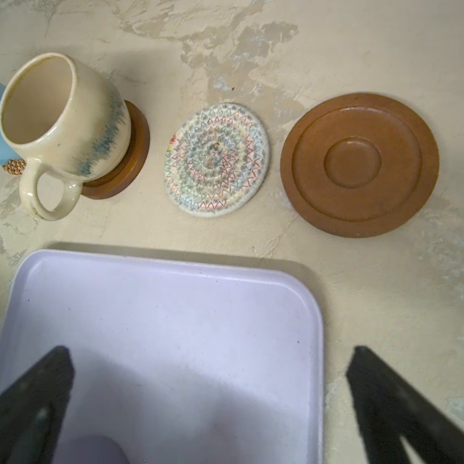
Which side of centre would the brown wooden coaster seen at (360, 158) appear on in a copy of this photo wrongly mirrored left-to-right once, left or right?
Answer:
Left.
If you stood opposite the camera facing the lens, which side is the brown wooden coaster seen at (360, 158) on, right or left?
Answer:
Left.
